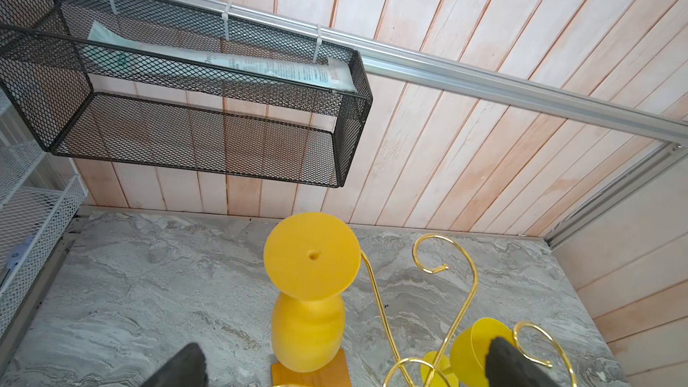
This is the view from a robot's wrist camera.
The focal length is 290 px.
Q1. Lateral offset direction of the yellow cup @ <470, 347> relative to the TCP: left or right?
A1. right

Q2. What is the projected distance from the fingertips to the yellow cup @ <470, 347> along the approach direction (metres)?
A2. 0.197

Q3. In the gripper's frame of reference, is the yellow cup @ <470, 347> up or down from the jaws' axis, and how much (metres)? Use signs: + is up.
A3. -0.267

